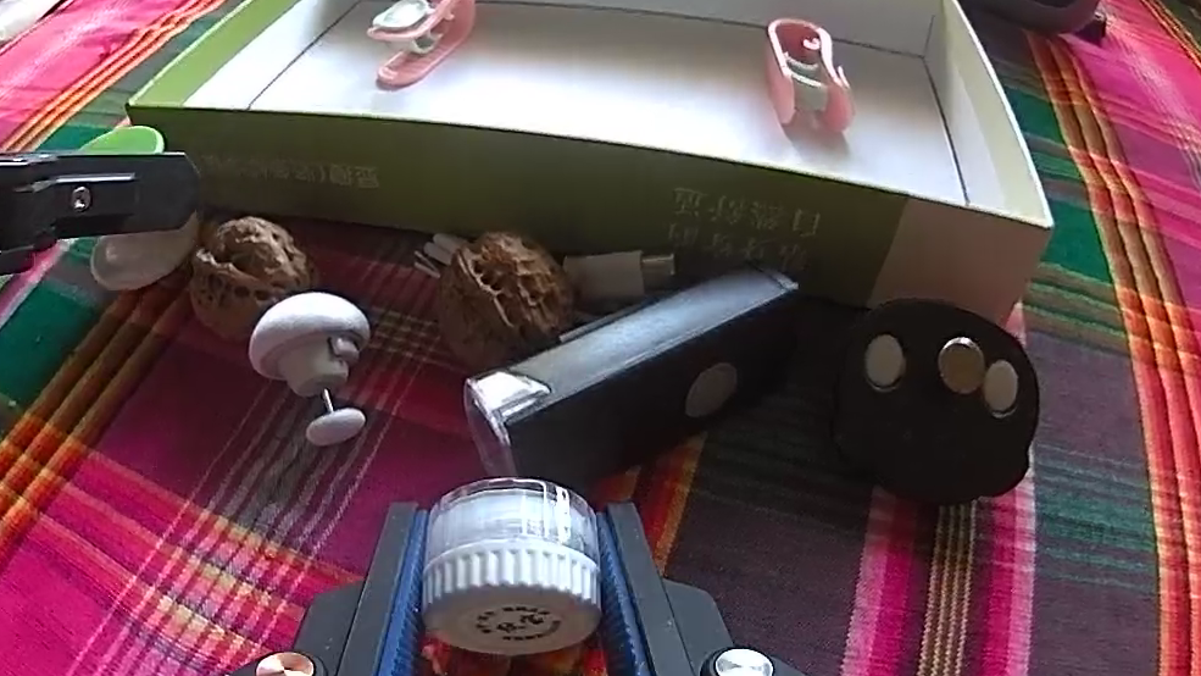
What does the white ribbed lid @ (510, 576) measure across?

2.6 centimetres

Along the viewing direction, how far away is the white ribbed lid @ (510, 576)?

10.0 centimetres

